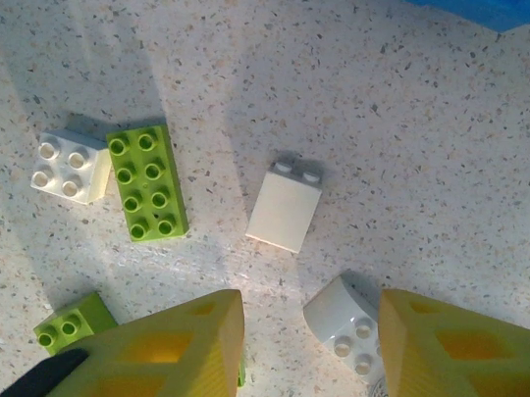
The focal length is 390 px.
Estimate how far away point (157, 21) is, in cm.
20.5
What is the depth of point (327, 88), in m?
0.21
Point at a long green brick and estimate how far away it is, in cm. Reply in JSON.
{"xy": [140, 152], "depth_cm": 20.8}
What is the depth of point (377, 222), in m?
0.22
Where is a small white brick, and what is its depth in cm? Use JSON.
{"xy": [73, 165], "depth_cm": 19.8}
